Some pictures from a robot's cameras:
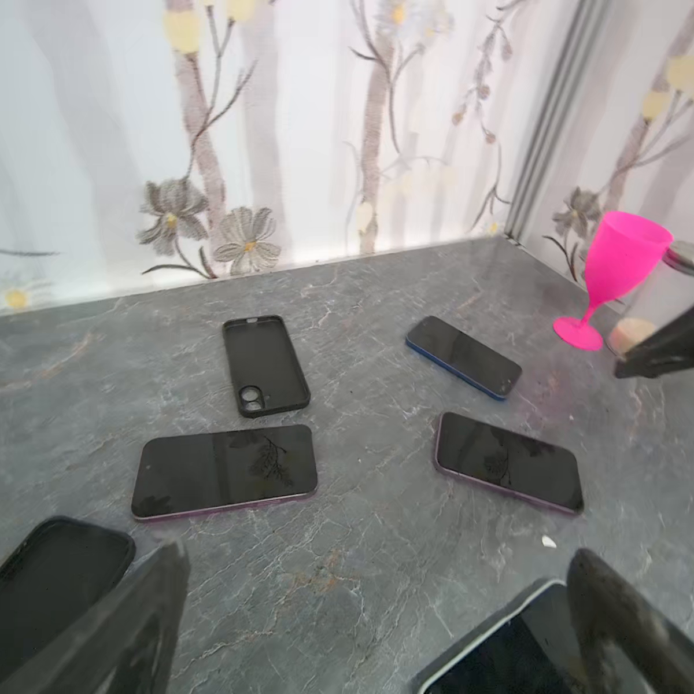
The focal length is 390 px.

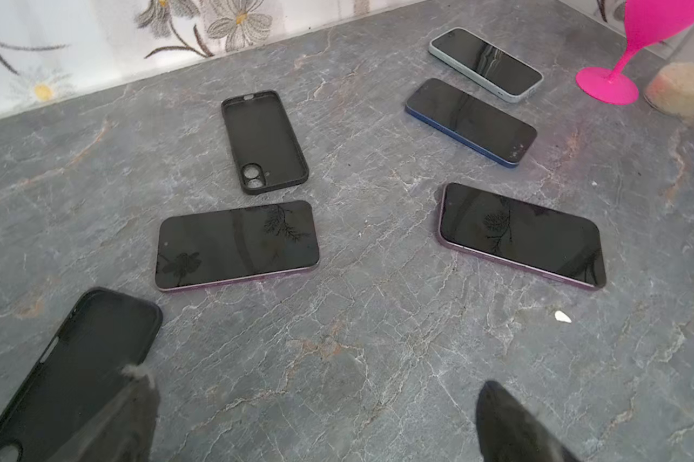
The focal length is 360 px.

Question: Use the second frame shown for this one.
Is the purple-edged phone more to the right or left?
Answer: left

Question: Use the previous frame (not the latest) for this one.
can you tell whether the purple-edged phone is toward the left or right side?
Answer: right

